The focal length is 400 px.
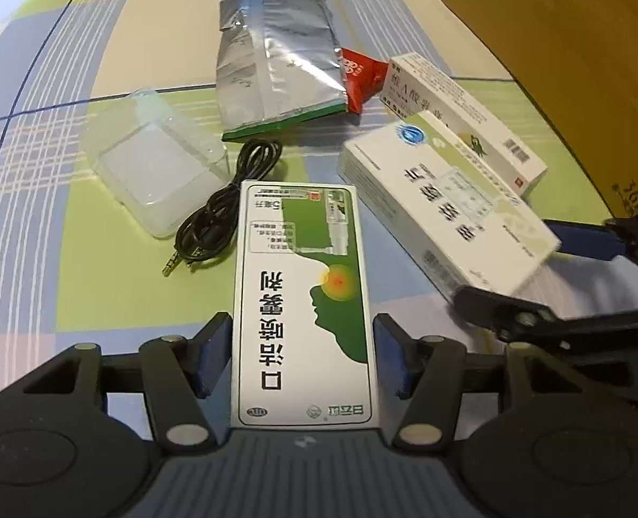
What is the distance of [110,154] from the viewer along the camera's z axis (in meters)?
0.22

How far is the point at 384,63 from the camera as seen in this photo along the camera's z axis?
269mm

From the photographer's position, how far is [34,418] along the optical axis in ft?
0.18

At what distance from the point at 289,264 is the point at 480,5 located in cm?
34.0

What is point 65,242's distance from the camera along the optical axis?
0.619ft

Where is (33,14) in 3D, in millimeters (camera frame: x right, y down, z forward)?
(-305, -254, 282)

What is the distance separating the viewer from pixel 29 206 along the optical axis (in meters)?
0.19

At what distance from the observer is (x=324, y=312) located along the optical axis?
0.15 meters

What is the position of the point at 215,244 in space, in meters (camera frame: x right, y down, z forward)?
(-0.051, -0.007, 0.193)

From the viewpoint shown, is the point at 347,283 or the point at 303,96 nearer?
the point at 347,283

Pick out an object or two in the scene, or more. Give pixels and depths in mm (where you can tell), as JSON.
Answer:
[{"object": "clear plastic case", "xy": [153, 162]}, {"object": "green-and-white box", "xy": [301, 295], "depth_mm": 150}, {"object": "checked desk", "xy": [46, 226], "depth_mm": 191}, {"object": "coiled black cable", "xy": [217, 215]}]

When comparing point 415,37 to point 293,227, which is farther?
point 415,37

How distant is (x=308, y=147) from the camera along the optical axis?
24.1cm

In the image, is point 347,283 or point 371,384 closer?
point 371,384

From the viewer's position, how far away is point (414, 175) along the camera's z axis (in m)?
0.21

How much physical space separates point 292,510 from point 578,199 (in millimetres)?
298

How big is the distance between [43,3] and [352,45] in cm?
34.9

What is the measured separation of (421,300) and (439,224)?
4.0cm
